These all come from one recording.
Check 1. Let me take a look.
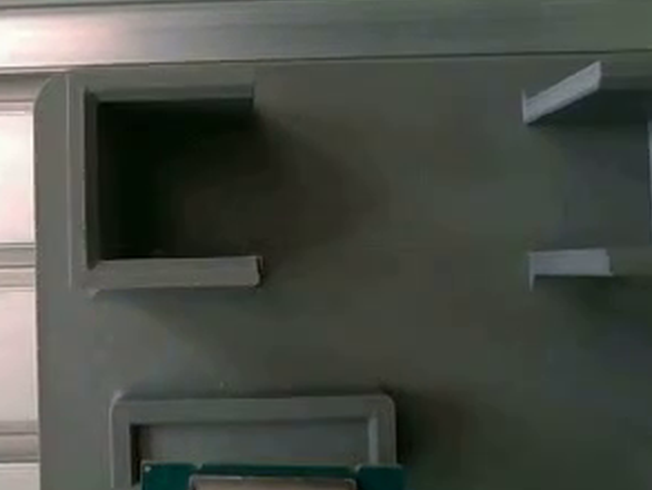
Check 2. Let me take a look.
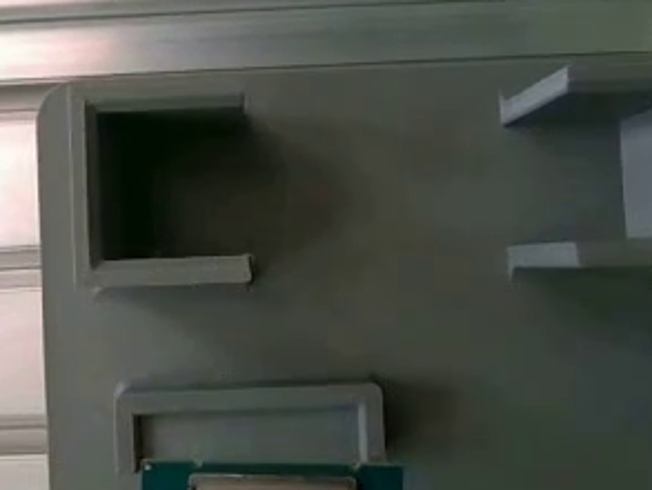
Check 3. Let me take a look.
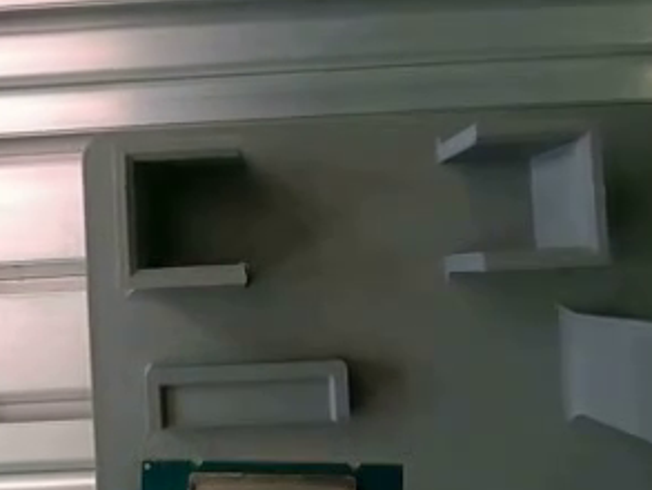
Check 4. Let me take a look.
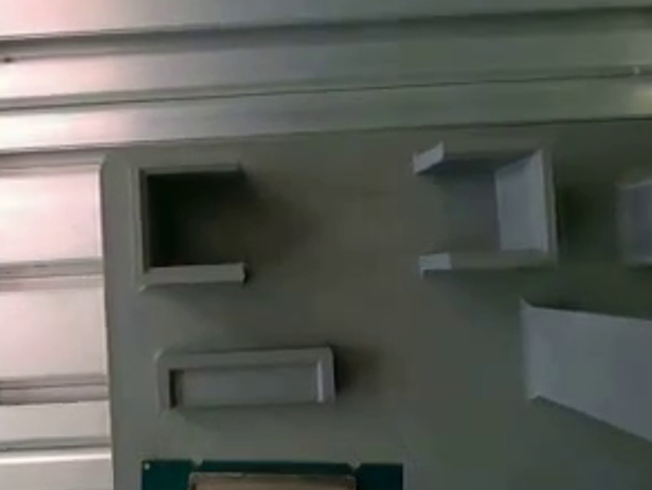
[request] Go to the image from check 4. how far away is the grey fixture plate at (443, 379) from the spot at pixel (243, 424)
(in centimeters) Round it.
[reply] Taking depth into account, the spot at pixel (243, 424) and the grey fixture plate at (443, 379) are 7 cm apart.
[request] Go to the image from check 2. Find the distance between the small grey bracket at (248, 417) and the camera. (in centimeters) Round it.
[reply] The camera sees the small grey bracket at (248, 417) at a depth of 19 cm.
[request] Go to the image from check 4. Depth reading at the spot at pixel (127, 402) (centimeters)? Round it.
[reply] From the lens, the spot at pixel (127, 402) is about 30 cm away.
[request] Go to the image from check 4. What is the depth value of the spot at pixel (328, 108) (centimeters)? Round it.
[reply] The spot at pixel (328, 108) has a depth from the camera of 31 cm.
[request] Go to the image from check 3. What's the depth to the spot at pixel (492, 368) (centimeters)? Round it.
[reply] Looking through the camera, the spot at pixel (492, 368) is about 27 cm away.
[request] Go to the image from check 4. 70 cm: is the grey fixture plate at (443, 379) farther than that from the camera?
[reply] no
